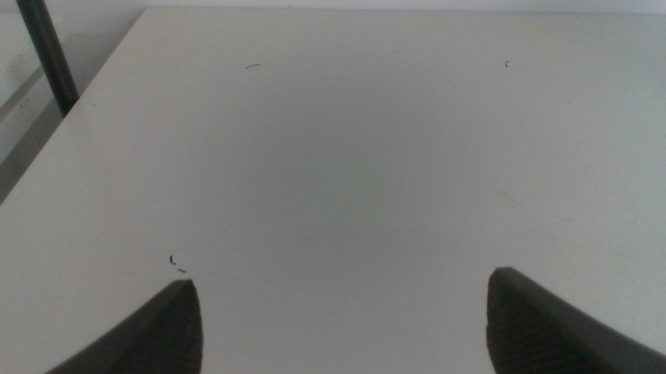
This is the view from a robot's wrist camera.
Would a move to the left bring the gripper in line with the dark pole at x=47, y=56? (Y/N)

Y

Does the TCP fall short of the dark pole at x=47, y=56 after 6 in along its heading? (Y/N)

Y

